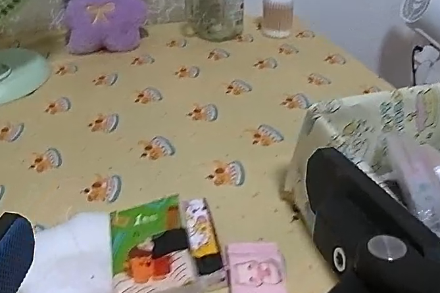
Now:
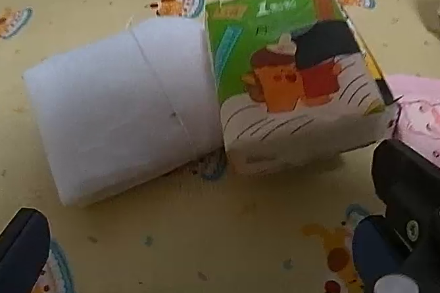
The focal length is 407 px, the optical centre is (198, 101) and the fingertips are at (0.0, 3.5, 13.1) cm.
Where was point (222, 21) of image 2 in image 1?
[116, 227]
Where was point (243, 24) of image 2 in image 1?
[126, 230]
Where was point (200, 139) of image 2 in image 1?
[106, 292]
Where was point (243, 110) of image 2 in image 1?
[122, 281]
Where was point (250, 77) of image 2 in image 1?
[127, 263]
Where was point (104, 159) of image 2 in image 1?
out of view
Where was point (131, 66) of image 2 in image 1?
[69, 248]
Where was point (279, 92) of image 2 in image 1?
[141, 272]
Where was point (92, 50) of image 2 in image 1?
[45, 237]
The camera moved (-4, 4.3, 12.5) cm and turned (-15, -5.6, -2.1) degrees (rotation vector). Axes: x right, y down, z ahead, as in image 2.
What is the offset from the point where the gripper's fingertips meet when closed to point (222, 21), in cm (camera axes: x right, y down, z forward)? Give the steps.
Match in image 1: (116, 227)
Lens distortion: too large to triangulate
Depth by eye ≈ 15.4 cm
Right of the camera = (x - centre x) · depth / focal length = (222 - 198) · 15.4 / 407 = 0.9 cm
Down from the camera = (y - centre y) · depth / focal length = (21 - 101) · 15.4 / 407 = -3.0 cm
From the fingertips = (right, down, depth) - fingertips = (0.9, -3.0, 15.4) - (0.0, 3.5, 13.1) = (0.9, -6.5, 2.3) cm
Would closing now pinch that exact spot? no
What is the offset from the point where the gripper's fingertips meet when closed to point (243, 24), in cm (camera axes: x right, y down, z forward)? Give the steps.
Match in image 1: (126, 230)
Lens distortion: too large to triangulate
Depth by eye ≈ 14.9 cm
Right of the camera = (x - centre x) · depth / focal length = (243 - 198) · 14.9 / 407 = 1.6 cm
Down from the camera = (y - centre y) · depth / focal length = (24 - 101) · 14.9 / 407 = -2.8 cm
From the fingertips = (right, down, depth) - fingertips = (1.6, -2.8, 14.9) - (0.0, 3.5, 13.1) = (1.6, -6.3, 1.8) cm
Would closing now pinch that exact spot? no
